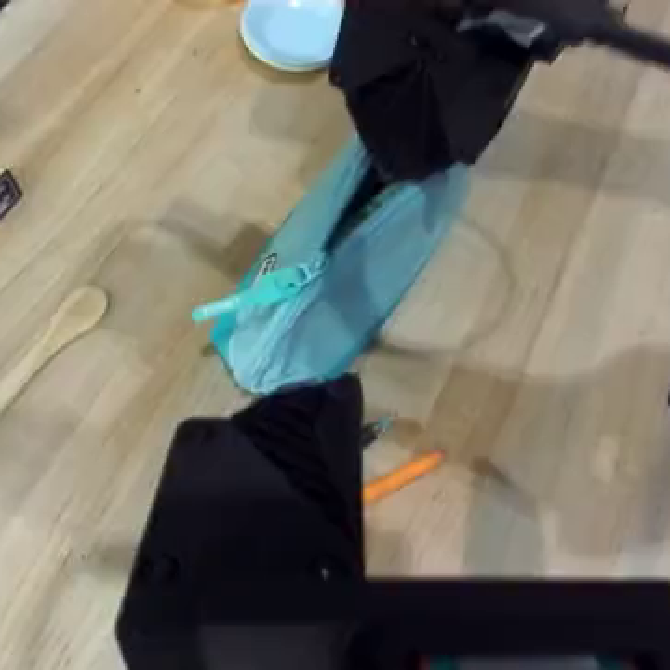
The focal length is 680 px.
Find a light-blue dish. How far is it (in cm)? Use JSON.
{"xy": [291, 30], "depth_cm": 51.3}
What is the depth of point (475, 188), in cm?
49.0
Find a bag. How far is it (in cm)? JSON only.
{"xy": [332, 280], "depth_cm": 34.9}
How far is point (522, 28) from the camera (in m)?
0.270
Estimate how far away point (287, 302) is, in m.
0.338
